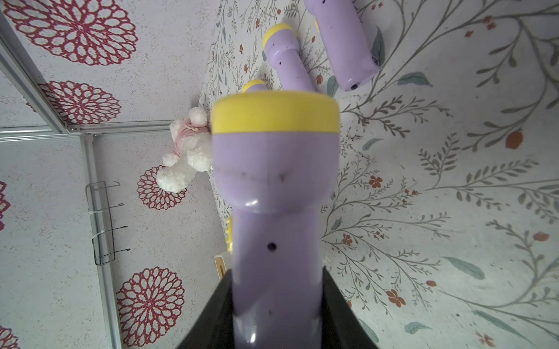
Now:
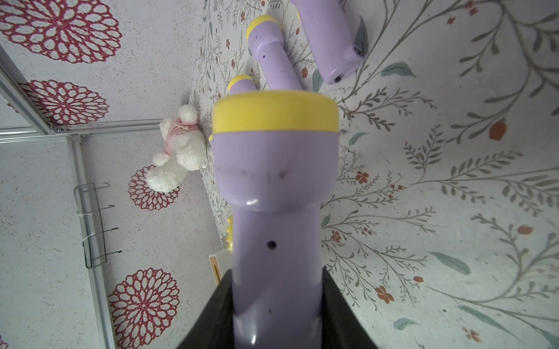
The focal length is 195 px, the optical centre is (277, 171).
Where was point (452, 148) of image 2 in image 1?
[468, 156]
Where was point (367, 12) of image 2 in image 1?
[384, 24]
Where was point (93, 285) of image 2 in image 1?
[101, 282]
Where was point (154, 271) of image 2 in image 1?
[160, 270]
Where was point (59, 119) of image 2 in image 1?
[74, 119]
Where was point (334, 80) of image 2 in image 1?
[351, 88]
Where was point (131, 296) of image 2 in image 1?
[137, 294]
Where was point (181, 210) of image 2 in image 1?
[187, 211]
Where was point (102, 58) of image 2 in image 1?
[118, 61]
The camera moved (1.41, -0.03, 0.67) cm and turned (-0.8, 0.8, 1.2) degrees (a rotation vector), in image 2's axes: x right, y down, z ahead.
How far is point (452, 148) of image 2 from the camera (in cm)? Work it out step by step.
In image 1: (468, 156)
Lens distortion: small
Corrected for the turn = (468, 156) rotated by (0.8, -0.8, -1.2) degrees = (463, 150)
Shift in x = 463 - 452 = 11 px
Pixels from centre = 463 - 277 = 186 px
Depth = (focal length * move right - pixels from centre * move ahead) / shift = (195 * 1.41 - 186 * 0.67) / 11 = (274.95 - 124.62) / 11 = 150.33 / 11 = 13.7 cm
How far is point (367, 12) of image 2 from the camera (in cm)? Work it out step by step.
In image 1: (384, 24)
Lens distortion: small, but non-square pixels can throw off triangulation
Depth by eye ~ 17.3 cm
